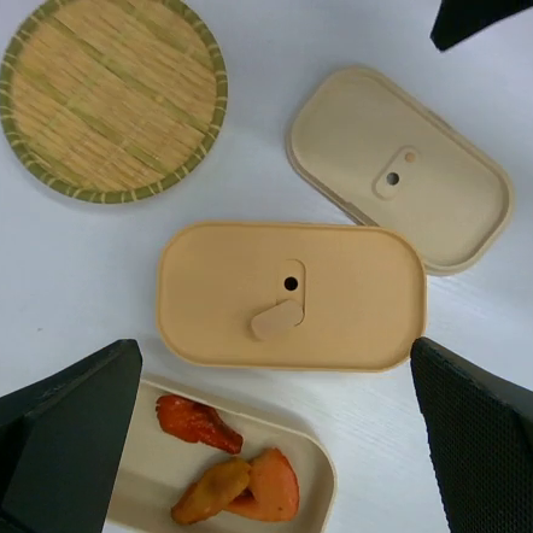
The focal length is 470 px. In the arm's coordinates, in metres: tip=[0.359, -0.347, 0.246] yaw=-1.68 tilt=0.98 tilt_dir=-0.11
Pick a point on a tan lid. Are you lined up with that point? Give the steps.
Tan lid: pixel (292, 296)
Going straight down, the gripper lands at: (274, 345)
Gap right in the image ≈ 0.013 m
Gap up in the image ≈ 0.035 m
Image right, in the arm's axes = (cos(yaw), sin(yaw)) = (cos(-1.68), sin(-1.68)) = (-0.109, -0.994)
Image up, in the arm's axes = (-sin(yaw), cos(yaw)) = (0.994, -0.109)
Move = gap right * image right + gap up * image up = 0.013 * (-0.109, -0.994) + 0.035 * (0.994, -0.109) = (0.033, -0.017) m
Target = tip + move = (0.359, -0.347) + (0.033, -0.017) = (0.392, -0.364) m
Length of the move = sqrt(0.033^2 + (-0.017)^2) = 0.037 m
Lined up (within 0.02 m)? 0.037 >= 0.02, so no
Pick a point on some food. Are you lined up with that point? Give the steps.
Food: pixel (191, 421)
Going straight down, the gripper lands at: (274, 345)
Gap right in the image ≈ -0.059 m
Gap up in the image ≈ -0.054 m
Image right, in the arm's axes = (cos(yaw), sin(yaw)) = (cos(-1.68), sin(-1.68)) = (-0.109, -0.994)
Image up, in the arm's axes = (-sin(yaw), cos(yaw)) = (0.994, -0.109)
Move = gap right * image right + gap up * image up = -0.059 * (-0.109, -0.994) + (-0.054) * (0.994, -0.109) = (-0.047, 0.065) m
Target = tip + move = (0.359, -0.347) + (-0.047, 0.065) = (0.312, -0.282) m
Length of the move = sqrt((-0.047)^2 + 0.065^2) = 0.080 m
Lined up (within 0.02 m)? 0.080 >= 0.02, so no
